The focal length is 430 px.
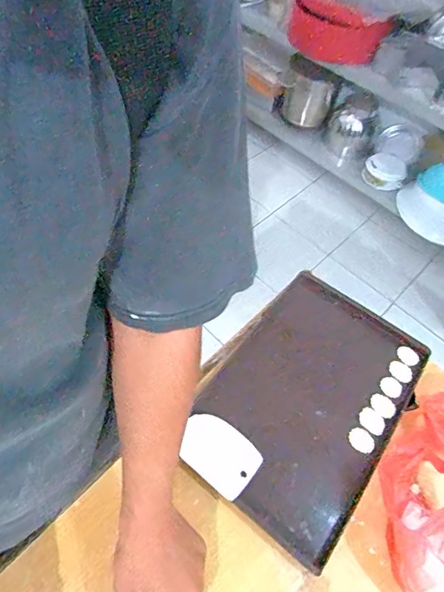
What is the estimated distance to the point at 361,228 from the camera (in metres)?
1.91

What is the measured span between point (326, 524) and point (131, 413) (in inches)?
13.02

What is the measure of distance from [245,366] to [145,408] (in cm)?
31.9

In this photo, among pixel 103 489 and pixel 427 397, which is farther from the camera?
pixel 427 397

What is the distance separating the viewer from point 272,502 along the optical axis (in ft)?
1.98

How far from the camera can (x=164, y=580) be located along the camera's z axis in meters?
0.47

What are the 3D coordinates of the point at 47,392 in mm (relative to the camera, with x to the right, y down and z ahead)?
(-130, 70, 322)

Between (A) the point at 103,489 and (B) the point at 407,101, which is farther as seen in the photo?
(B) the point at 407,101

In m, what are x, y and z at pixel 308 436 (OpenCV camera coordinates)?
(0.123, 0.199, 0.660)

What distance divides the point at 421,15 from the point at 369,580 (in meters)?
1.63

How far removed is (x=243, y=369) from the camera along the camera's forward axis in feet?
2.32

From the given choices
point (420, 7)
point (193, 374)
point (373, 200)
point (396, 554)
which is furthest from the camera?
point (373, 200)

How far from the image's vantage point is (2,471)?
1.020 feet

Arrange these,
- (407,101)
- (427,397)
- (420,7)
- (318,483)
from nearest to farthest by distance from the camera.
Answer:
(318,483), (427,397), (420,7), (407,101)

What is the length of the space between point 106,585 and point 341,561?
0.28m

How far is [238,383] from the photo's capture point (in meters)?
0.69

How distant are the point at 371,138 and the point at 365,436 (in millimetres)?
1568

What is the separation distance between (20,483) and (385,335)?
1.986ft

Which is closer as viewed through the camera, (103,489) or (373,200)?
(103,489)

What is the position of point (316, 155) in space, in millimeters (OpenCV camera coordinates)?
(430, -646, 1941)

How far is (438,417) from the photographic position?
2.180ft

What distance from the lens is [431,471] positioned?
626 mm

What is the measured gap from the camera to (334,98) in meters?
1.82
